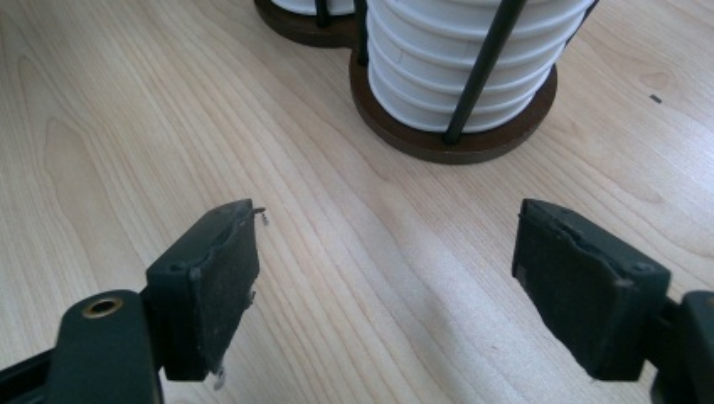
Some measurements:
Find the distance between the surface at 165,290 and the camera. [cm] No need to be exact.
7 cm
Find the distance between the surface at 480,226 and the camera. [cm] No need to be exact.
17 cm
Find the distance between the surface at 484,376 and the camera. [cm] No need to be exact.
14 cm
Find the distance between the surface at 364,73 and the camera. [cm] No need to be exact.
19 cm
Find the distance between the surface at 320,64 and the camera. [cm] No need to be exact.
21 cm
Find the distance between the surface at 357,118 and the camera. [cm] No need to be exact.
20 cm
